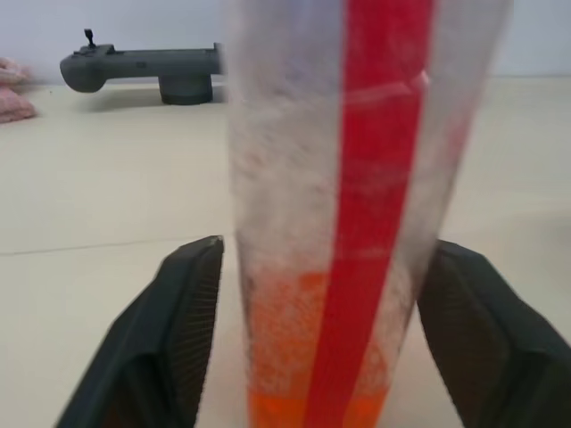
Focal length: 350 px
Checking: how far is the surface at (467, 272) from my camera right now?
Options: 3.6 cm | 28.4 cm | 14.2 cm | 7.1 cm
7.1 cm
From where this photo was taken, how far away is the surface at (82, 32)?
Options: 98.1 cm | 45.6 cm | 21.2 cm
45.6 cm
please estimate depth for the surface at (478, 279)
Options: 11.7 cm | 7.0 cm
7.0 cm
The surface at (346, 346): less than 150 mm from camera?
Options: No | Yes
Yes
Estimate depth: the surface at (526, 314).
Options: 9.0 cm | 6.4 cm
6.4 cm
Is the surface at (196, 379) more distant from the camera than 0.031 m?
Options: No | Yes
Yes
